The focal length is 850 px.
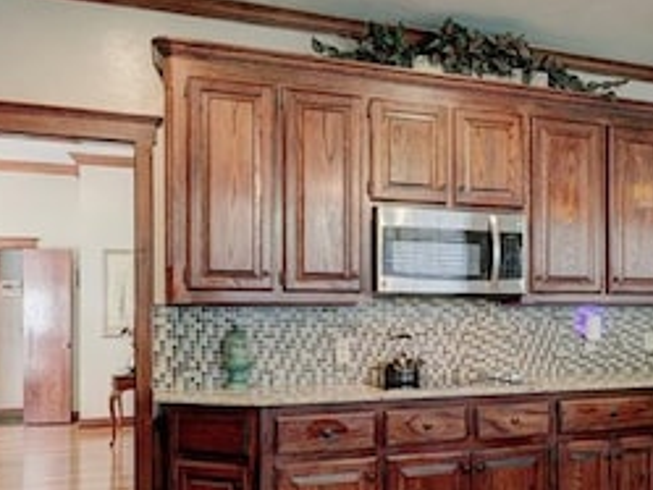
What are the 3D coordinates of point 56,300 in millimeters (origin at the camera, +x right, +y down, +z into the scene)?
(-2892, 659, 10414)

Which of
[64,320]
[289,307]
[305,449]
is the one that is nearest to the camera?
[305,449]

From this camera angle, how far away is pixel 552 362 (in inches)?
187

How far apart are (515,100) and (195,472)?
7.99 feet

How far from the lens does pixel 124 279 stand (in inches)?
404

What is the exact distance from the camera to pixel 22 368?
35.6 ft

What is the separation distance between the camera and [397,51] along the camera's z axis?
4.47 meters

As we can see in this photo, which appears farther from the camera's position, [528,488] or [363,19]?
[363,19]

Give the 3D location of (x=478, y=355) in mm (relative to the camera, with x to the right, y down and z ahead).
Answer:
(848, 614, 4645)

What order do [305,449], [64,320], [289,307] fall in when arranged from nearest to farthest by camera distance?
[305,449] < [289,307] < [64,320]

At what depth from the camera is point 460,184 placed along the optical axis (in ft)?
14.3

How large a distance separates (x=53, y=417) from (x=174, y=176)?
6.85 metres

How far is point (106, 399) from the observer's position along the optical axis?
10.2 meters

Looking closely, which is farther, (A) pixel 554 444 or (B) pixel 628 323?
(B) pixel 628 323

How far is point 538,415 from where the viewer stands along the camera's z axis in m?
3.96

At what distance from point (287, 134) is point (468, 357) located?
1.54m

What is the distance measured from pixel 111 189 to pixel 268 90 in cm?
658

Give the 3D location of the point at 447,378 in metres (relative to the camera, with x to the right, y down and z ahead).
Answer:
(0.66, 0.73, 4.57)

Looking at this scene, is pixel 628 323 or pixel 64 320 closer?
pixel 628 323

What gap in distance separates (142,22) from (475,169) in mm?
1733

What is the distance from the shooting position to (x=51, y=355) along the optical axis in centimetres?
1022

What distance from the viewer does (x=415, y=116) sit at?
4.35m

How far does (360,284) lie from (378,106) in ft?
2.90
